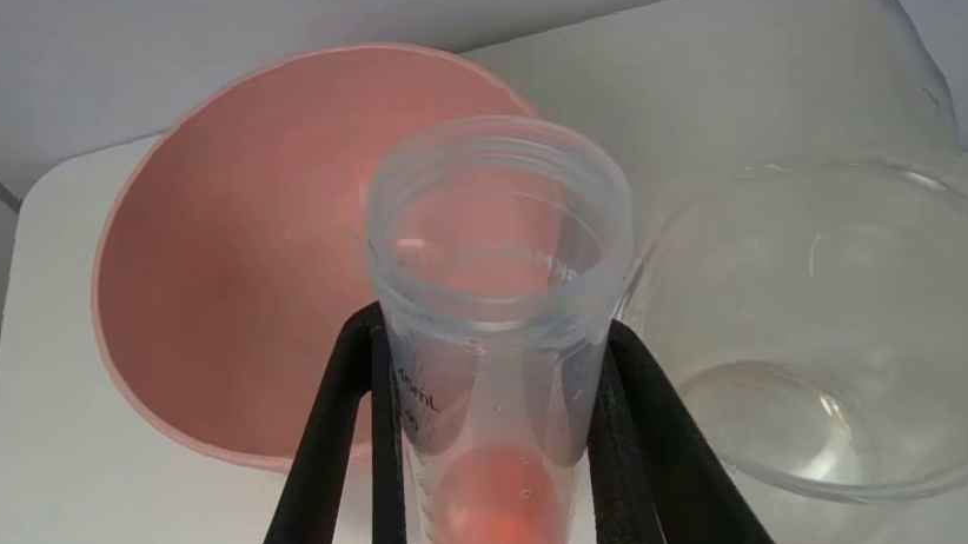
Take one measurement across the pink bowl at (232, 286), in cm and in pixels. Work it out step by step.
True size ≈ 14.5 cm
Edge pixels: (144, 415), (401, 45)
Apparent size = sqrt((401 - 144)^2 + (415 - 45)^2) = 450 px
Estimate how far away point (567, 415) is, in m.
0.110
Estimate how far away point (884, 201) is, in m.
0.173
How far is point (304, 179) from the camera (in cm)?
29.0
